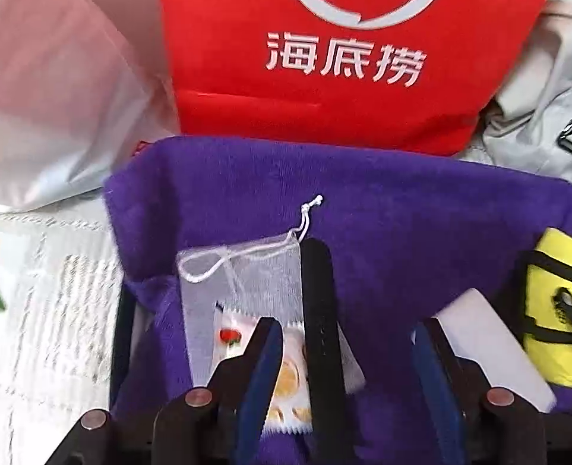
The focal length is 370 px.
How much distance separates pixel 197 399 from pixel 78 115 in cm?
19.3

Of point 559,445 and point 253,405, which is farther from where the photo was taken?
point 253,405

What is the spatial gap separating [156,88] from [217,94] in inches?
2.26

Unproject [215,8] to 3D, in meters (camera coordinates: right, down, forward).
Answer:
(-0.045, -0.125, 0.176)

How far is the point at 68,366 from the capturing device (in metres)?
0.183

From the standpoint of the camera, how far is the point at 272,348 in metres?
0.110

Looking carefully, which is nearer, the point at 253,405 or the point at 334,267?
the point at 253,405

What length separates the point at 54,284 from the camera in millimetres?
208

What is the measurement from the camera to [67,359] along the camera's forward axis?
186mm

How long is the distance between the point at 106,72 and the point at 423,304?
25.3cm

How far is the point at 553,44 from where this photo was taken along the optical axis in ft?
0.631

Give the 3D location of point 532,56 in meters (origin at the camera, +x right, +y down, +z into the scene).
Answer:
(0.191, -0.145, 0.218)

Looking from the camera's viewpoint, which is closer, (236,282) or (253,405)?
(253,405)

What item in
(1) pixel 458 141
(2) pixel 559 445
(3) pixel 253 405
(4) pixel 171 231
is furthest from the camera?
(1) pixel 458 141

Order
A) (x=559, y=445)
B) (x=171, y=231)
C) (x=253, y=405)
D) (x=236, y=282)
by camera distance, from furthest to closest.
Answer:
1. (x=171, y=231)
2. (x=236, y=282)
3. (x=253, y=405)
4. (x=559, y=445)

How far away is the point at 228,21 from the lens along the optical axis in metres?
0.183

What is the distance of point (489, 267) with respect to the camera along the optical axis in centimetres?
23.1

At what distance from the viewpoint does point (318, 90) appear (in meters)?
0.223

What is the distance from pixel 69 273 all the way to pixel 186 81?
14.8 cm

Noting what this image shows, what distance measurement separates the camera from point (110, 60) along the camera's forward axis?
0.199 metres

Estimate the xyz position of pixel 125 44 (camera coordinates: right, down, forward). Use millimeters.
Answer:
(-115, -125, 208)

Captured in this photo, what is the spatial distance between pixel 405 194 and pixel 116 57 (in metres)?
0.224

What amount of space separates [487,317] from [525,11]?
0.182 m
